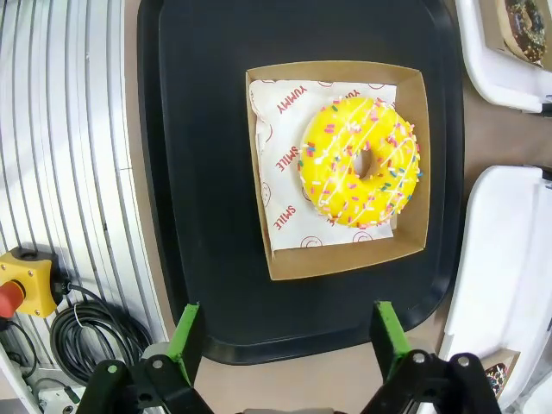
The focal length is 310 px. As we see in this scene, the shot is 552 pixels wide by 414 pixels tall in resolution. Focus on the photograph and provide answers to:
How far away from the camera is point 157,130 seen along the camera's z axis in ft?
0.673

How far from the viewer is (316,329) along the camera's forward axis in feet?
0.889

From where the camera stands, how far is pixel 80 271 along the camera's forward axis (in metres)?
0.363

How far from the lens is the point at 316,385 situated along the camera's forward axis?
0.291 metres

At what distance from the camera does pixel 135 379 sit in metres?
0.084

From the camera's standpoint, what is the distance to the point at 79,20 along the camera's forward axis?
284mm

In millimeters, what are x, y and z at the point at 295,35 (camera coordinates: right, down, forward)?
(14, -135, 209)

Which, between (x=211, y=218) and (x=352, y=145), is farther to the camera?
(x=211, y=218)

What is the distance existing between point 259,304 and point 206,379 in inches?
3.84

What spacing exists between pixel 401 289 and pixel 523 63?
11.72 inches

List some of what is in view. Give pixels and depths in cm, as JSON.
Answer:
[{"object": "tray", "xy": [194, 172], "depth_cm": 22.1}]

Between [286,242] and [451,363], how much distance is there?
0.565 ft

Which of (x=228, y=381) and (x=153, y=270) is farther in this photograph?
(x=228, y=381)

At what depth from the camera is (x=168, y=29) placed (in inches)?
7.58

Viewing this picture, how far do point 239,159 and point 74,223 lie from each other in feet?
0.899

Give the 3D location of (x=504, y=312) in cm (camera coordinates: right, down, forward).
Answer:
(30.9, 13.5, 32.6)

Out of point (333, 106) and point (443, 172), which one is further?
point (443, 172)

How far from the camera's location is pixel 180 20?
19.2cm
